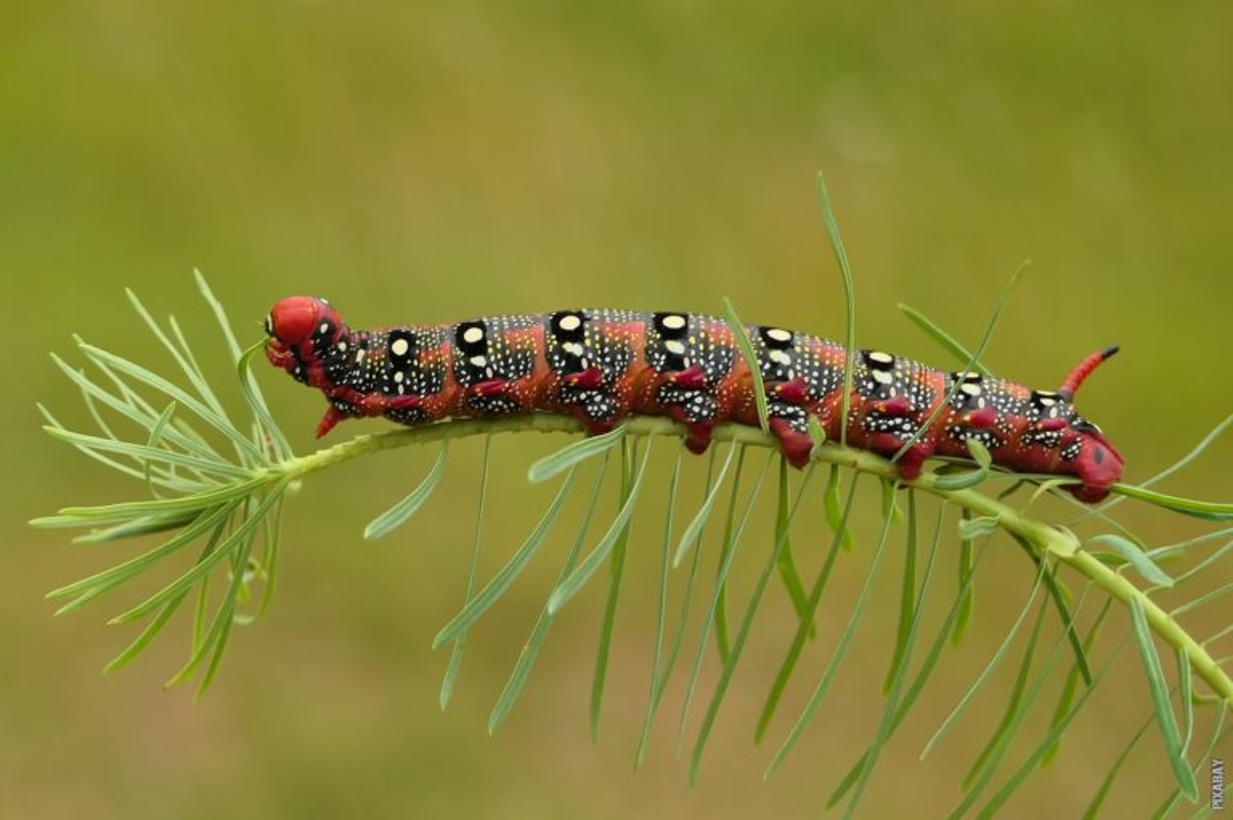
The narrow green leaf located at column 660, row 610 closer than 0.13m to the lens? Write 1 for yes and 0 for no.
0
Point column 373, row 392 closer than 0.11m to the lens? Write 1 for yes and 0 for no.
0
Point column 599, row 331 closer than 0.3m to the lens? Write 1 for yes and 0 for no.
1
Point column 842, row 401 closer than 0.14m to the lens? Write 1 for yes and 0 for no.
0
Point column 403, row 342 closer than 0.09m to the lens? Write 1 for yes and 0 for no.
0
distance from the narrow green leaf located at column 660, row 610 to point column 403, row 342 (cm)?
3.9
